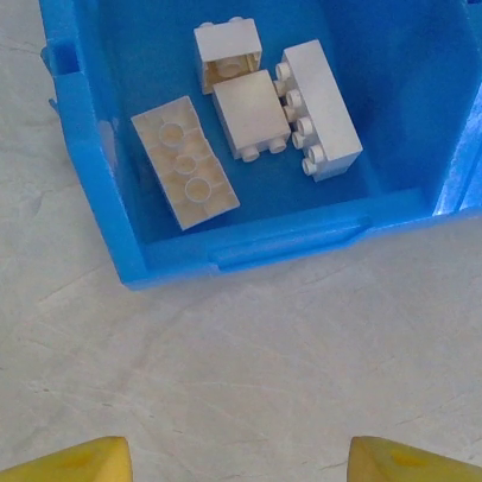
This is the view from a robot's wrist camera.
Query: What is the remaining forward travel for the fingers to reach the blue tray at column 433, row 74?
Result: Looks like 0.144 meters.
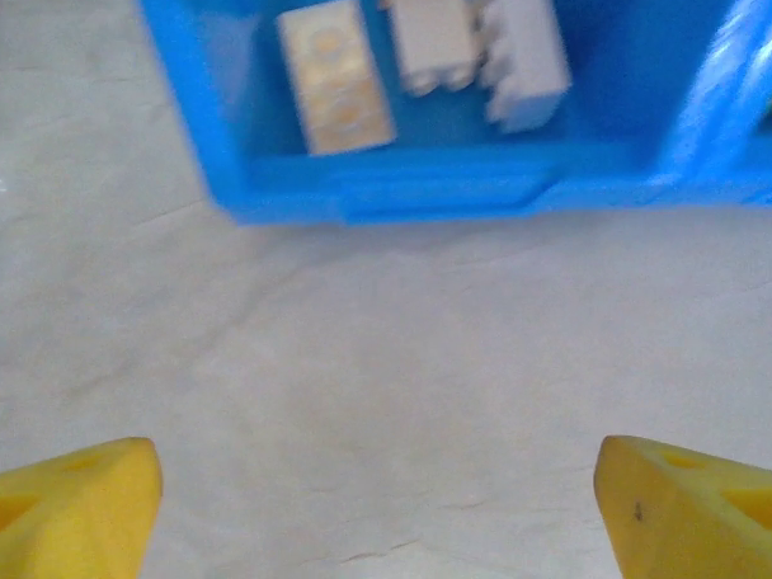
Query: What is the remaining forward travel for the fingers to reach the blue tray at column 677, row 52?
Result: Looks like 0.091 meters.
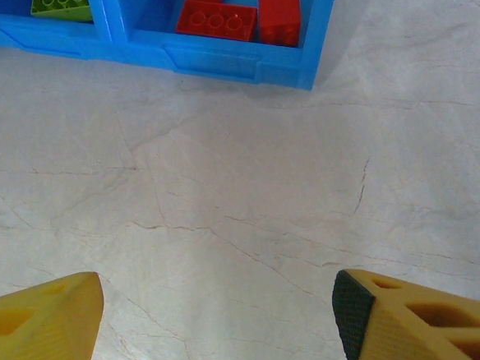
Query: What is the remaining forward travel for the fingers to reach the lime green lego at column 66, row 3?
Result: Looks like 0.272 meters.
